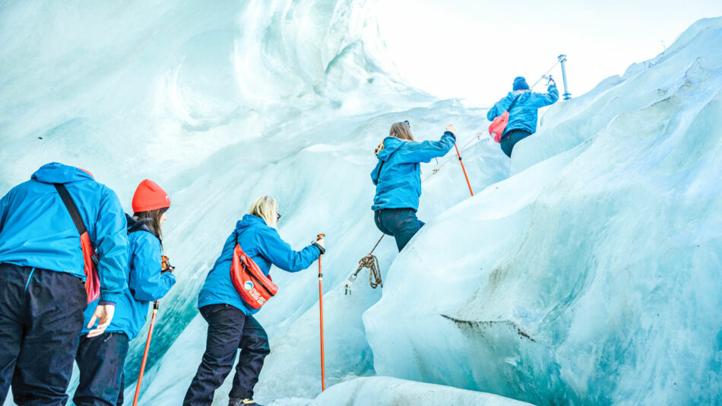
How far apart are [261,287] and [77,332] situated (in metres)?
0.95

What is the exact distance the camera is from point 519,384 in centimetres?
206

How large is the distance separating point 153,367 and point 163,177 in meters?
2.34

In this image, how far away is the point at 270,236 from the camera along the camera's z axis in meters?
2.85

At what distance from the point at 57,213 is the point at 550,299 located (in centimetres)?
204

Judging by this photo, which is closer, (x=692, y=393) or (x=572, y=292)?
(x=692, y=393)

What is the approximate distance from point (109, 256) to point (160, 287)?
427 millimetres

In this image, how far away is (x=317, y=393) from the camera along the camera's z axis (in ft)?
10.3

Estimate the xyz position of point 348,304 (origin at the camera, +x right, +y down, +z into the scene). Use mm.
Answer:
(-88, 715, 3586)

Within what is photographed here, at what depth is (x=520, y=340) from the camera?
2025mm

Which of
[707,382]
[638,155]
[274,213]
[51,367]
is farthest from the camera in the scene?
[274,213]

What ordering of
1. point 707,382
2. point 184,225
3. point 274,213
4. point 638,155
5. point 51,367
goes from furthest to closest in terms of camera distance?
point 184,225 → point 274,213 → point 638,155 → point 51,367 → point 707,382

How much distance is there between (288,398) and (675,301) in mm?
2160

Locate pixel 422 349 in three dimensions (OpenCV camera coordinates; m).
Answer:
(0.32, 0.75, 2.62)

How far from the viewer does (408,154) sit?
3418mm

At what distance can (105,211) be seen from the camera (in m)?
2.17

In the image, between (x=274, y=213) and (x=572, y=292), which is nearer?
(x=572, y=292)

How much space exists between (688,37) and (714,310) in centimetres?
422

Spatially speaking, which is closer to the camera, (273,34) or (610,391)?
(610,391)

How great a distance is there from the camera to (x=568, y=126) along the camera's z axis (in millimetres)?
4254

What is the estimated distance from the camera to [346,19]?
7.59 meters

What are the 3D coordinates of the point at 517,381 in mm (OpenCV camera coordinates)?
(636, 726, 2072)

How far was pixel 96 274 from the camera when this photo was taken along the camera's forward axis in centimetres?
218
